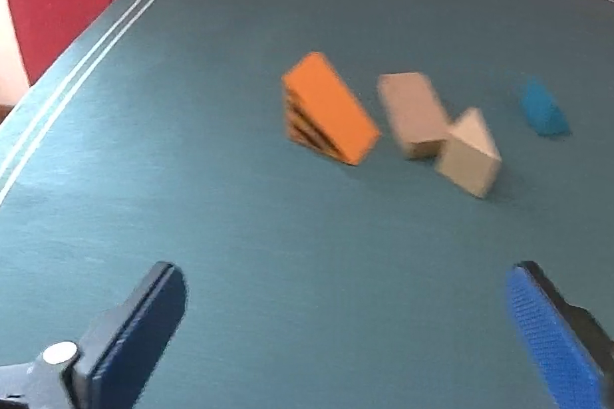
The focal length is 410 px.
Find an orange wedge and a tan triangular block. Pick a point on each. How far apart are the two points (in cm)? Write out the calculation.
Orange wedge: pixel (330, 117), depth ≈ 20.7 cm
Tan triangular block: pixel (469, 160), depth ≈ 19.3 cm
Offset in the image plane ≈ 7.2 cm
Depth offset = 20.7 − 19.3 = 1.4 cm
Distance = √(offset in the image plane² + depth offset²) = √(7.2² + 1.4²) = 7.3 cm
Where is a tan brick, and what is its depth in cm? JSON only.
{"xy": [413, 114], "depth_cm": 22.5}
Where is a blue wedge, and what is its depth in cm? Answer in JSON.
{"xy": [543, 110], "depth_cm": 23.4}
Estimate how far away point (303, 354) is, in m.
0.142
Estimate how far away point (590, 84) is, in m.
0.292
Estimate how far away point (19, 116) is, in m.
0.220
